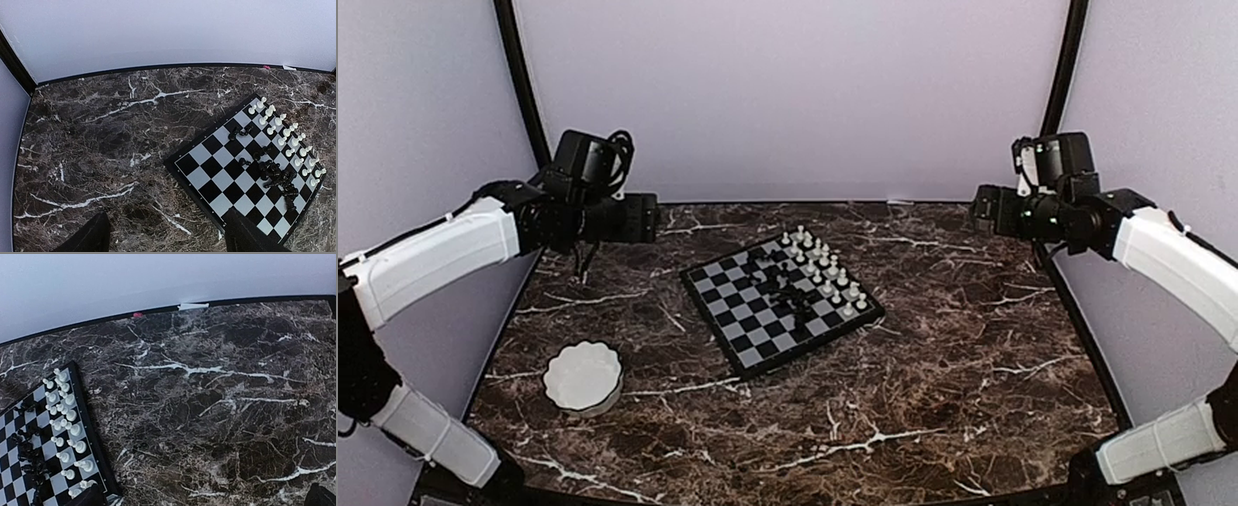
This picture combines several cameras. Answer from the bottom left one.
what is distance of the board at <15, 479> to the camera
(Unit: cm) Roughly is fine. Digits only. 32
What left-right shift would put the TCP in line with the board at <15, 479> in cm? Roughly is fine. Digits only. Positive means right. -34
